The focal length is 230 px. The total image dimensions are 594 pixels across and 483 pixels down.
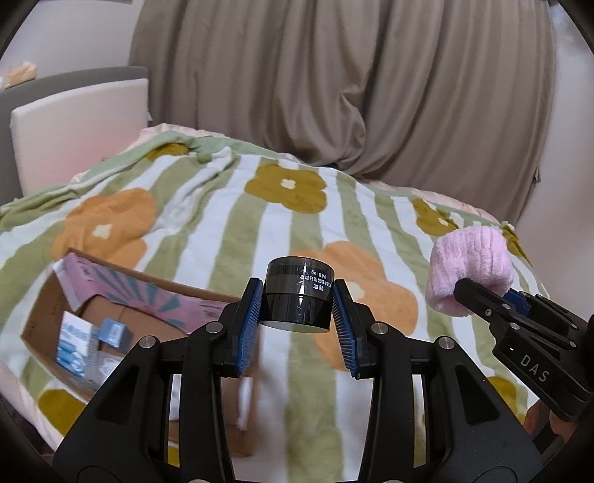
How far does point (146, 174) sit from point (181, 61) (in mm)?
719

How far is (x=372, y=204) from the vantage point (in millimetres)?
742

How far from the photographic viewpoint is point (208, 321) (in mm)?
253

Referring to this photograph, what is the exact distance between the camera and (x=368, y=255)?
19.43 inches

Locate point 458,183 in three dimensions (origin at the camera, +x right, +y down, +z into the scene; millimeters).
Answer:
(814, -218, 930)

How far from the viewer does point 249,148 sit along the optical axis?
2.697 ft

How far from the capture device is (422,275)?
0.446 metres

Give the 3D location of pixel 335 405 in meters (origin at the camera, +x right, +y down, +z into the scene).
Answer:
(0.052, 0.243, 0.238)

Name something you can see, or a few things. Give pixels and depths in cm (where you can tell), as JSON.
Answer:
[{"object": "striped flower bedspread", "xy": [230, 222], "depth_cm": 48.8}, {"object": "open cardboard box", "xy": [40, 316]}, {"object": "headboard", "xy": [74, 130]}, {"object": "small black jar", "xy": [299, 293], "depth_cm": 9.9}]

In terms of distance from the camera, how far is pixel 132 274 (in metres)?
0.223

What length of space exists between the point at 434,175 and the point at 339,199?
0.624 m

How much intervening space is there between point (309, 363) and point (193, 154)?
28.39 inches

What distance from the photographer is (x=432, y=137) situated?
0.867m

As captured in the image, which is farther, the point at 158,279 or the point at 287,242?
the point at 287,242

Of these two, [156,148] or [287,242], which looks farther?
[156,148]

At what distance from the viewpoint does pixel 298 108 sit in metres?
0.825

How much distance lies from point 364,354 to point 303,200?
59.7cm

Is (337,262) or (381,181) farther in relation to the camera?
(381,181)
